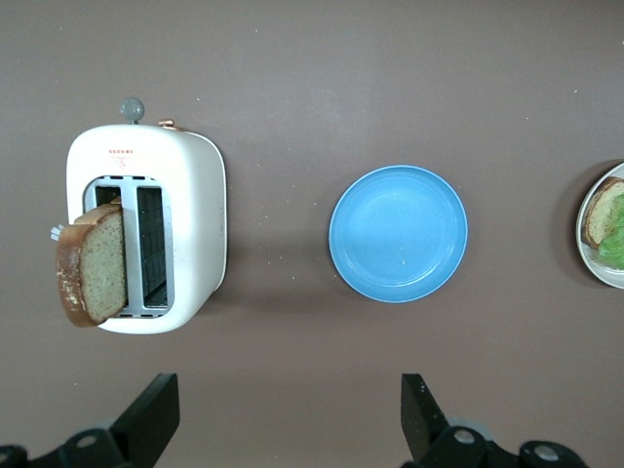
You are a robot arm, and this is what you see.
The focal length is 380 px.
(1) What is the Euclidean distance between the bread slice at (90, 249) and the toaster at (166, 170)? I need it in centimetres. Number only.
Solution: 10.3
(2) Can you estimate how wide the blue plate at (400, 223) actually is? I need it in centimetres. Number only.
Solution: 19.7
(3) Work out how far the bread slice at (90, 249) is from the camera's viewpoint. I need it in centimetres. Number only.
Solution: 33.3
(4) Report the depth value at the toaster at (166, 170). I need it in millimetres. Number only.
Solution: 377
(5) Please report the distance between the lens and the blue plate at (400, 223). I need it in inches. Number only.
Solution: 21.7
